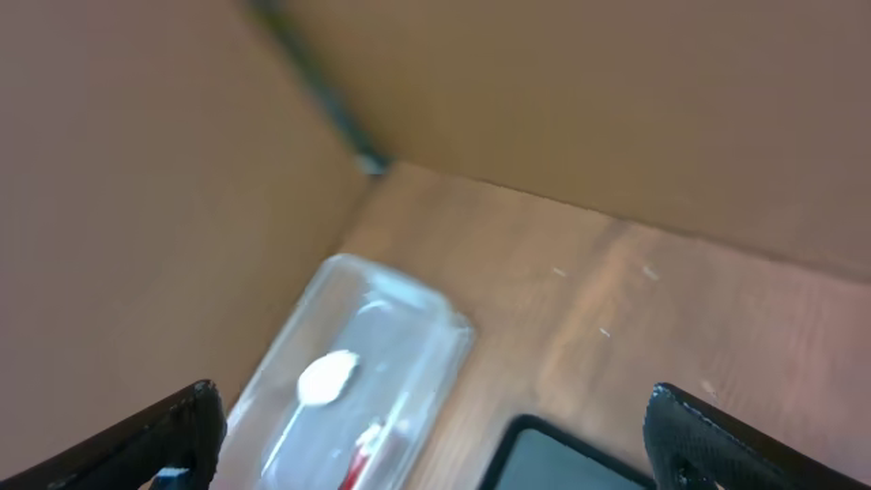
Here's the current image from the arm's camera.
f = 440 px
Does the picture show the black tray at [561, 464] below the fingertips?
yes

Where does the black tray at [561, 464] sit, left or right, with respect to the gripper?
right

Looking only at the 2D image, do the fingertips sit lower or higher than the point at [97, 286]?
lower

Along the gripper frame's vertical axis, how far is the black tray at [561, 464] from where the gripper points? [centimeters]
33.2cm down

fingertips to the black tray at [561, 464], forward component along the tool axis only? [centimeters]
25.3cm

